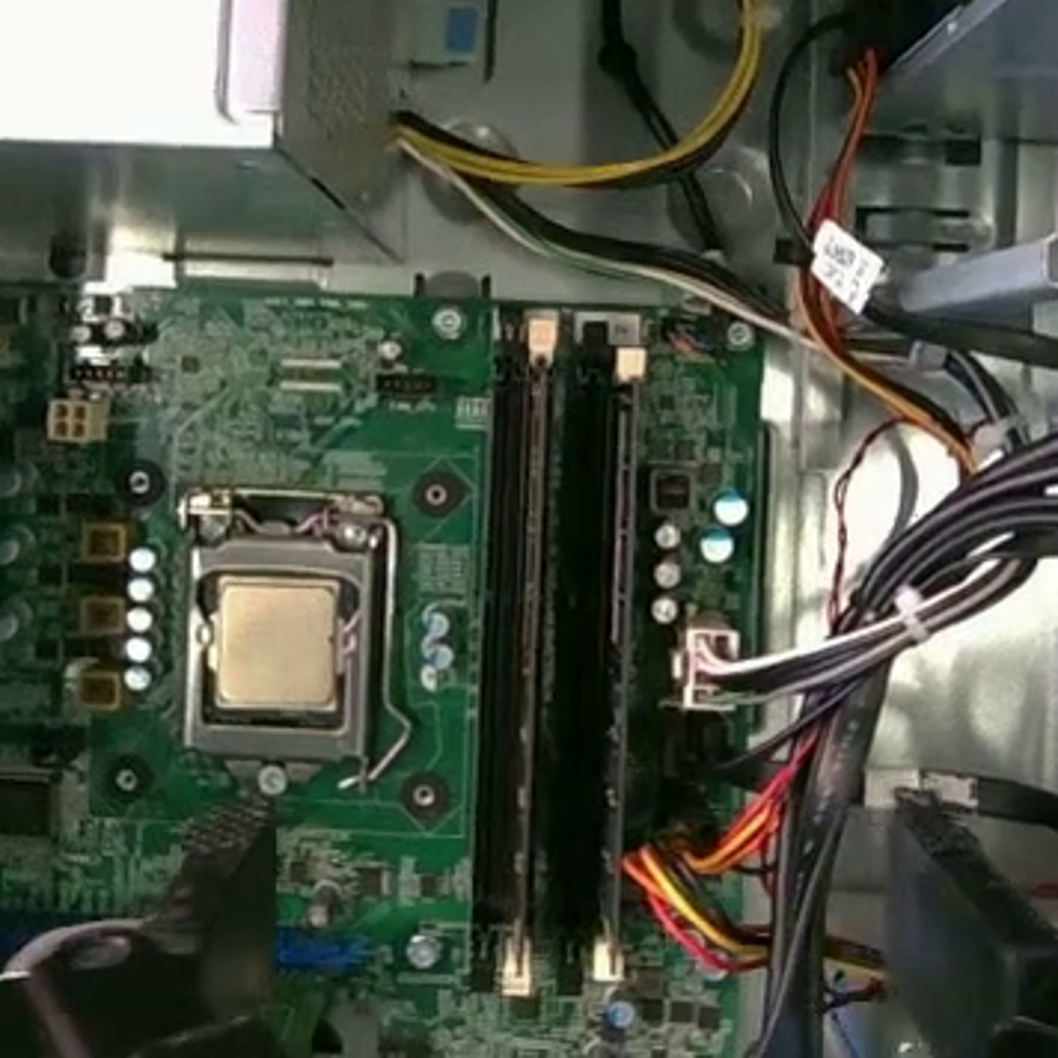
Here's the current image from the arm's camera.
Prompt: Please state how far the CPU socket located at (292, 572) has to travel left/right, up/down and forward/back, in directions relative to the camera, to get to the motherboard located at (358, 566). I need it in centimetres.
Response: right 1.6cm, up 0.2cm, back 0.1cm

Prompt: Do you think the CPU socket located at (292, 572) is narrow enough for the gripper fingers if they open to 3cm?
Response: no

